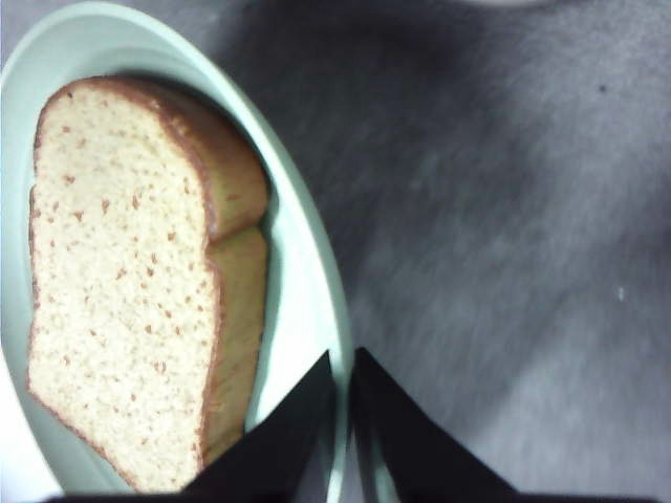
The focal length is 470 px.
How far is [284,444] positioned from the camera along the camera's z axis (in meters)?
0.08

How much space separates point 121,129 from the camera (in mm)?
137

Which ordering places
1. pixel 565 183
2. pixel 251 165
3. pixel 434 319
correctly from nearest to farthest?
pixel 251 165
pixel 565 183
pixel 434 319

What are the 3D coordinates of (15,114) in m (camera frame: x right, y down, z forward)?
(-0.112, -0.046, 0.162)

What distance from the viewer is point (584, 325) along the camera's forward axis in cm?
14.7

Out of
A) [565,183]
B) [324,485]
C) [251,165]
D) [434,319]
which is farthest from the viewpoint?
[434,319]

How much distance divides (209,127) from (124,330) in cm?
7.3

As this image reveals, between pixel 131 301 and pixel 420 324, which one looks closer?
pixel 131 301

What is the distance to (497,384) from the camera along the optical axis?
160 millimetres

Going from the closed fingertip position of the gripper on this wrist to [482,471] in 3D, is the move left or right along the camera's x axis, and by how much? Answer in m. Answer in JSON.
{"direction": "right", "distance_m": 0.020}

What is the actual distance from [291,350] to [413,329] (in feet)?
0.19

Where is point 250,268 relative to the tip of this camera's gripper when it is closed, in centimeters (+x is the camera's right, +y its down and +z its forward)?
(-2.7, -2.4, 0.9)

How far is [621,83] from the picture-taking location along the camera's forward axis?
14.1 centimetres

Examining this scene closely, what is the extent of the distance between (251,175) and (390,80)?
7.8 cm

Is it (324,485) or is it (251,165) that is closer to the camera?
(324,485)

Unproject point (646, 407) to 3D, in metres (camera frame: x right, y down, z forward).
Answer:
(0.089, 0.046, 0.139)

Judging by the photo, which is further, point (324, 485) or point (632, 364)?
point (632, 364)

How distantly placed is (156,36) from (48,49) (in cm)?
5.2

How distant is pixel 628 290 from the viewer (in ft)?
0.46

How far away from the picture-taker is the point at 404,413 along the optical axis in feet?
0.28

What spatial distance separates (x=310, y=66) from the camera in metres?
0.19

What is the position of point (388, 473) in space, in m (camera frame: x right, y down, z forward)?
(0.007, 0.035, 0.074)

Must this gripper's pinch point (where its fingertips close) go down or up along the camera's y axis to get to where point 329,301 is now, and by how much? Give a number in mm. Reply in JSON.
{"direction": "up", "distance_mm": 18}

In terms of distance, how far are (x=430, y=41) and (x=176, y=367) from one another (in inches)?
5.49

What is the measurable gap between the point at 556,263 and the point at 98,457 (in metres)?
0.18

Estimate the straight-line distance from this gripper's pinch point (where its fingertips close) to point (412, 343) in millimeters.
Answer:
57

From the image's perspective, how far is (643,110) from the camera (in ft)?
0.45
